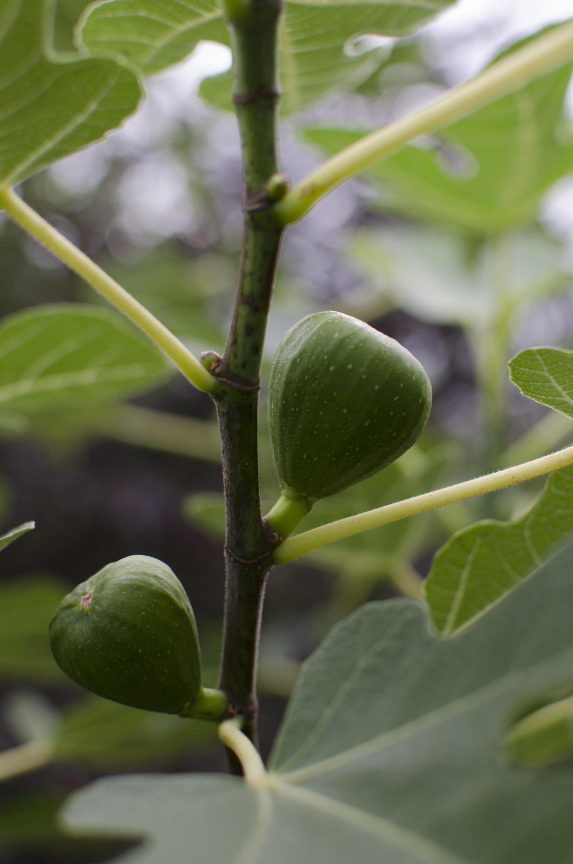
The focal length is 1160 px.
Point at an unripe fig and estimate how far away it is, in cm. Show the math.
Pixel: (341, 403)
Opposite edges: (308, 497), (367, 326)
Span in the image = sqrt((367 - 308)^2 + (497 - 326)^2) = 181 px
True span ≈ 4.0 cm
Depth = focal length * true span / span in the image = 1160 * 4.0 / 181 = 25.6 cm
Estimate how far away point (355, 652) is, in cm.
27.4
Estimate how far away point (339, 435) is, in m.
0.254
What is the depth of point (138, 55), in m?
0.303
